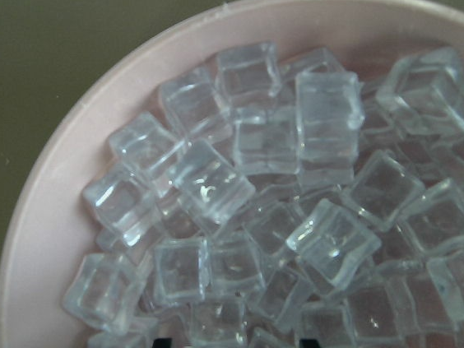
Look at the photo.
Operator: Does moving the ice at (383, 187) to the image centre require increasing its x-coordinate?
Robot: No
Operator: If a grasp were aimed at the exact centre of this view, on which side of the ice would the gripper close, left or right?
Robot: Left
